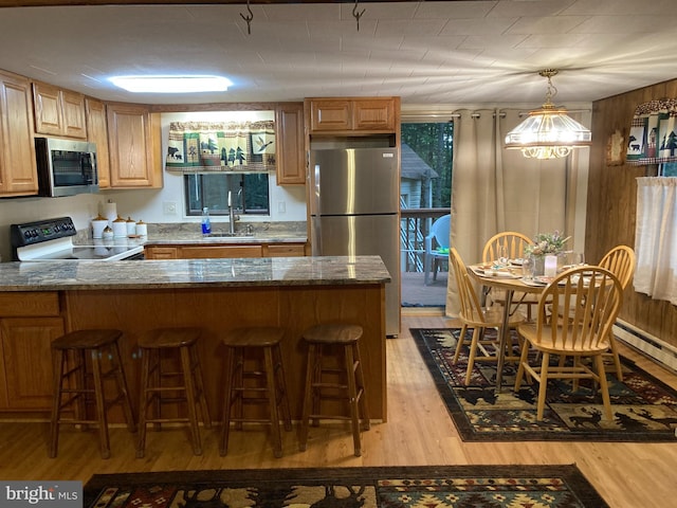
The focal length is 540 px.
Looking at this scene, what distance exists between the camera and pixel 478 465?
2.70 m

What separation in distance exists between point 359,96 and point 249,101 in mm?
999

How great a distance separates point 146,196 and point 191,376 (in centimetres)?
304

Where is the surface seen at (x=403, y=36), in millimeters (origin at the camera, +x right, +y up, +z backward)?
(317, 1058, -2639)

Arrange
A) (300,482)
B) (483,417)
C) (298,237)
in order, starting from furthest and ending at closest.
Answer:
(298,237)
(483,417)
(300,482)

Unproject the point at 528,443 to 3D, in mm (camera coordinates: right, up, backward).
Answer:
(1020, -1020, -2912)

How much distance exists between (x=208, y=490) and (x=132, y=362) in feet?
3.08

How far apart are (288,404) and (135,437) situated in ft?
2.81

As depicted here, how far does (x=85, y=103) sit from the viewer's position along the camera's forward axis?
173 inches

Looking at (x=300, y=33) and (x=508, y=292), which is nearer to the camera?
(x=300, y=33)

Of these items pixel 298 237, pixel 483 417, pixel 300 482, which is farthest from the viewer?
pixel 298 237

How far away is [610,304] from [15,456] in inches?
134

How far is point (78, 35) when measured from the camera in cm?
256

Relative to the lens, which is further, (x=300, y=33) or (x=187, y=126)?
(x=187, y=126)

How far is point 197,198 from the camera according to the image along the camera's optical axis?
5457 mm

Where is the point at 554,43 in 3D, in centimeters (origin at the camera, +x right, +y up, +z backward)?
(112, 109, -280)

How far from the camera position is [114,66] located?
3256mm

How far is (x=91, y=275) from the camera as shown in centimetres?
304

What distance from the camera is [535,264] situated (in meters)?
3.60

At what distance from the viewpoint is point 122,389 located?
294 centimetres

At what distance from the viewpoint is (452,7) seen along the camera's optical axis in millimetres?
2213

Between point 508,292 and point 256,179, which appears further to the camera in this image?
point 256,179

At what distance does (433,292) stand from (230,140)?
2731 millimetres
